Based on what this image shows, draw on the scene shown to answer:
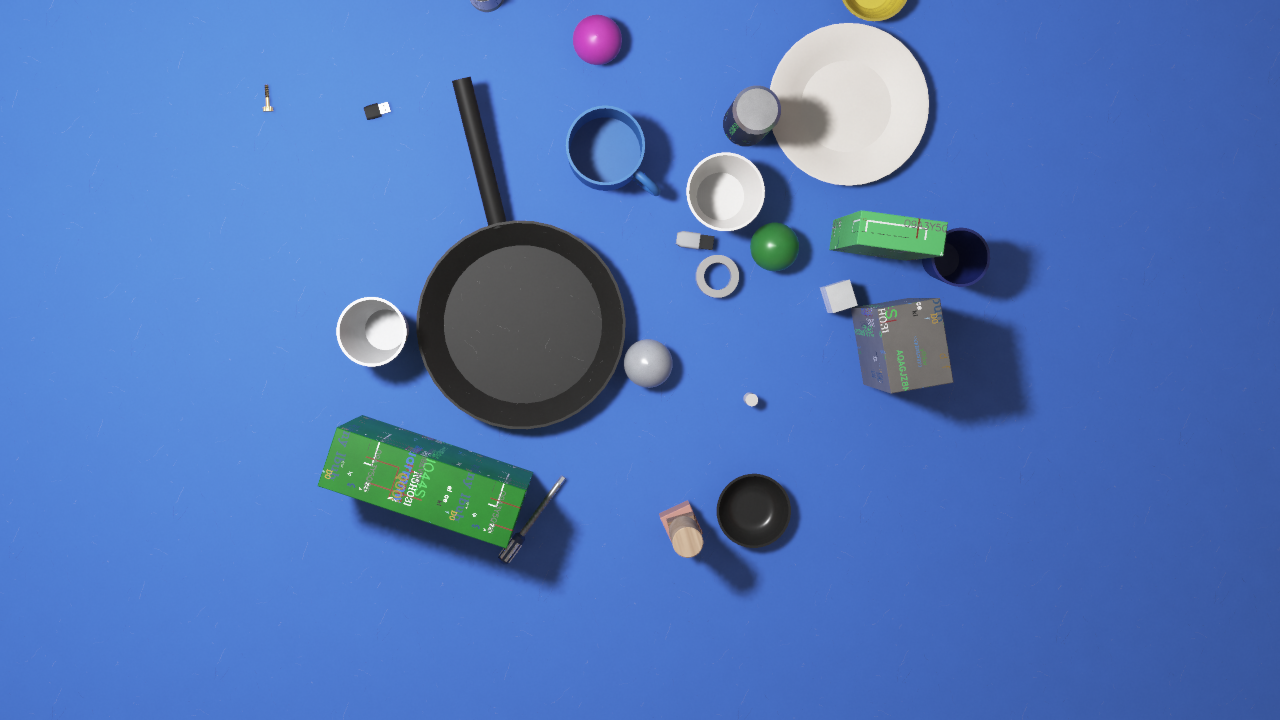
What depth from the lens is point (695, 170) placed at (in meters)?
1.622

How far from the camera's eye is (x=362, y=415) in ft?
5.556

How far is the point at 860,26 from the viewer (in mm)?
1674

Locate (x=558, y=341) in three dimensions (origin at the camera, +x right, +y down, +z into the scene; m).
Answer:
(-0.096, -0.022, 1.698)

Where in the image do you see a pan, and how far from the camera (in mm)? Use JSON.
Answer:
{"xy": [517, 311], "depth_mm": 1695}

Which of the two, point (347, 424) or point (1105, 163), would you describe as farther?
point (1105, 163)

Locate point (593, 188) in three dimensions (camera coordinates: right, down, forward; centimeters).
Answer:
(-5.4, -20.1, 168.8)

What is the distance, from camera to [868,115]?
5.565 feet

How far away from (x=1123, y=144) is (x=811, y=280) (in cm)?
40.4

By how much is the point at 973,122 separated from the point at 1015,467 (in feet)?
1.355

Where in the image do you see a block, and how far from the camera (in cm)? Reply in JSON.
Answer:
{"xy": [838, 296], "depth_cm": 166.7}

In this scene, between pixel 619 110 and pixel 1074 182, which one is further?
pixel 1074 182

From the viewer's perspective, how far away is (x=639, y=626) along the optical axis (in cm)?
171.9

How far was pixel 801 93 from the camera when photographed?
5.552ft

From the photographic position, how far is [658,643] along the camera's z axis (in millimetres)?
1720

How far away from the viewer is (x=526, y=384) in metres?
1.699

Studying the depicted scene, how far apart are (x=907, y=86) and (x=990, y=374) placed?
0.354 m

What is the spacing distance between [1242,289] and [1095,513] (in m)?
0.319
